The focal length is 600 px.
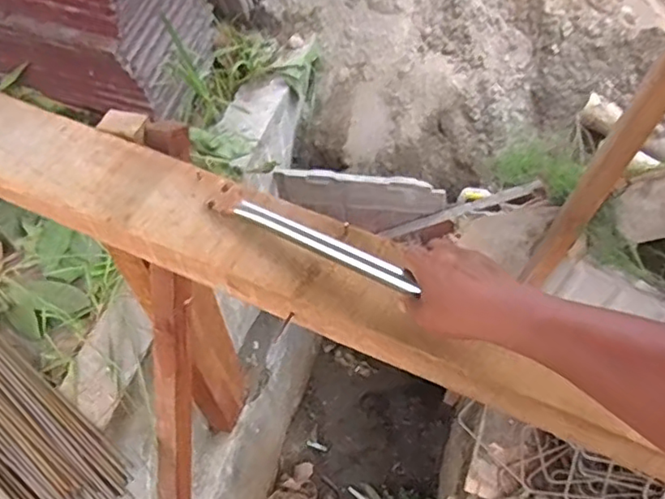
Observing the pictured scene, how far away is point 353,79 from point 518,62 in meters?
0.380

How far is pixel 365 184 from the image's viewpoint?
4.589 feet

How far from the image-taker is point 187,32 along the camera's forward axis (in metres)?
1.339

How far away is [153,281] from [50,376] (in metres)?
0.328

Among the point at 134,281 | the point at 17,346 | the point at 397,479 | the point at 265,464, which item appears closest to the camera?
the point at 134,281

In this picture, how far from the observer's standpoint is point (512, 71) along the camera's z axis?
1386 millimetres

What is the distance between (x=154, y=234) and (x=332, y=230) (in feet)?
0.652

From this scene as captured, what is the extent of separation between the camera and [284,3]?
152.4 cm

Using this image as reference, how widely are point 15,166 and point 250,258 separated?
0.330m

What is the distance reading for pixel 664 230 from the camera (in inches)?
40.92

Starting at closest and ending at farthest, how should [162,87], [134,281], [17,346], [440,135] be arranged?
1. [134,281]
2. [17,346]
3. [162,87]
4. [440,135]

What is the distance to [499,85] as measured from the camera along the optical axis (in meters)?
1.392

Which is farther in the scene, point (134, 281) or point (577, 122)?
point (577, 122)

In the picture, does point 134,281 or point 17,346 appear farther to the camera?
point 17,346

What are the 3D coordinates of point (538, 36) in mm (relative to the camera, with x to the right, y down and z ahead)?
(459, -475, 1387)

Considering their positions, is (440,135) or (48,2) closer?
(48,2)

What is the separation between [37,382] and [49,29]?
681mm

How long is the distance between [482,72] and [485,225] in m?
0.361

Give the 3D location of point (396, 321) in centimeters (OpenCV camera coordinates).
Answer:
(6.2, 7.1, 58.3)

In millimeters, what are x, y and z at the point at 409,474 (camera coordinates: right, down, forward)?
(240, 699, 1842)

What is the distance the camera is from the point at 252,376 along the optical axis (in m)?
1.506

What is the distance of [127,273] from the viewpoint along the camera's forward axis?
89.9 centimetres

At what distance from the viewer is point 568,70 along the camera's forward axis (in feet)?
4.429
